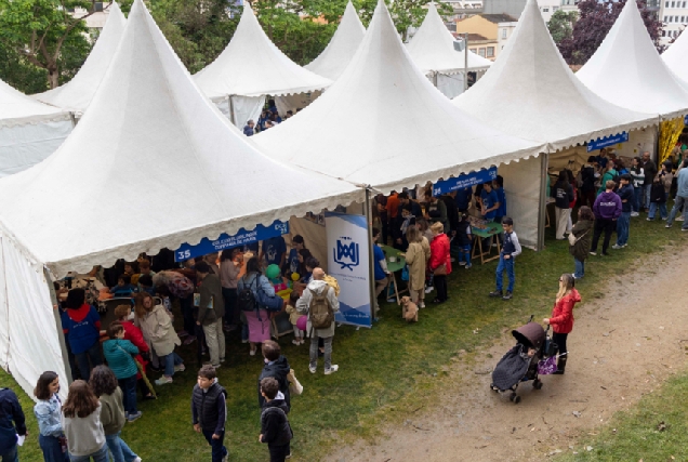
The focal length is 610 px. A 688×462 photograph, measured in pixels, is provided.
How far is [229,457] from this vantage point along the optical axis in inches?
246

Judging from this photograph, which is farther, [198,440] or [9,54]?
[9,54]

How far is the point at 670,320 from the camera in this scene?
875cm

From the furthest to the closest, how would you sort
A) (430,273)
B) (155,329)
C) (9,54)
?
1. (9,54)
2. (430,273)
3. (155,329)

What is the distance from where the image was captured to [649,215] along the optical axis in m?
12.9

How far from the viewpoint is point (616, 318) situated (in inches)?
350

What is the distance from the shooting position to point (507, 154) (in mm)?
10273

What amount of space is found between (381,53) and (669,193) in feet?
23.9

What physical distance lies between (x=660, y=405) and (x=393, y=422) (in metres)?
2.96

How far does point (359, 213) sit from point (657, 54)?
10820 millimetres

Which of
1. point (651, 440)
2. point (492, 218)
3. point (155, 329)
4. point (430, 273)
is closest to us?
point (651, 440)

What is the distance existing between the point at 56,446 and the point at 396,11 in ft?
104

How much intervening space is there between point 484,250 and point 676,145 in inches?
264

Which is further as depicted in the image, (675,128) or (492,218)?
(675,128)

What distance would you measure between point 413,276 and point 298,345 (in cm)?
197

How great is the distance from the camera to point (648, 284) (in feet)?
32.9

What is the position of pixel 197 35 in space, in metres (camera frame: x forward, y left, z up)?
(31.69, 7.60, 10.15)

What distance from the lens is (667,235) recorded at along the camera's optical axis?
1211 centimetres

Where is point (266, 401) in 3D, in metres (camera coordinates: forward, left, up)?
(5.31, 0.67, -1.48)

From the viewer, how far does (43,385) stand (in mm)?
5305

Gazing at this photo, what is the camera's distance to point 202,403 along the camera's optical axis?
5422mm

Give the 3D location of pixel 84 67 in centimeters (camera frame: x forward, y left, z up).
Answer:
(1808, 766, 483)

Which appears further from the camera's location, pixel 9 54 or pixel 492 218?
pixel 9 54
